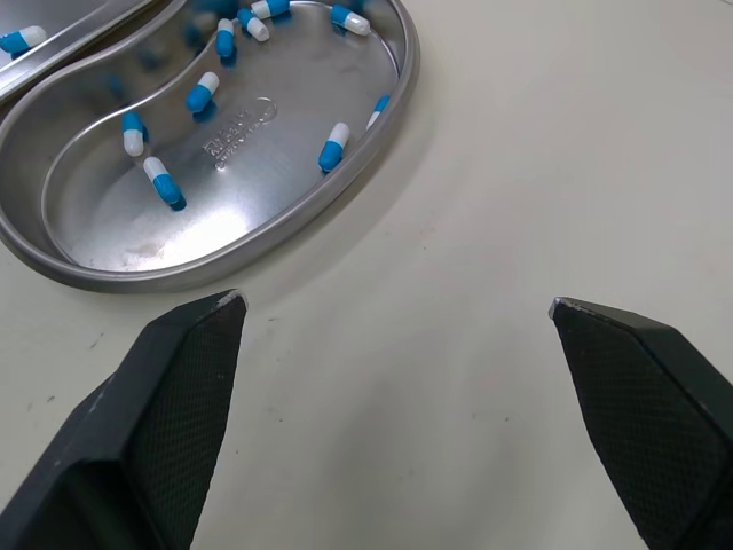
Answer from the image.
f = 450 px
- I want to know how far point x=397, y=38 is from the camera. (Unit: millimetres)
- 194 mm
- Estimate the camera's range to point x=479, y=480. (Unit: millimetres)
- 124 mm
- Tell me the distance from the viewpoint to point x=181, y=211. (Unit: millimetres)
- 171 mm
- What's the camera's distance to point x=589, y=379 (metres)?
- 0.088 m
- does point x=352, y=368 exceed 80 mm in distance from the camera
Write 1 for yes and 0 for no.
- 1
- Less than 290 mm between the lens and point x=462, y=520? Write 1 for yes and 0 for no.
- 1
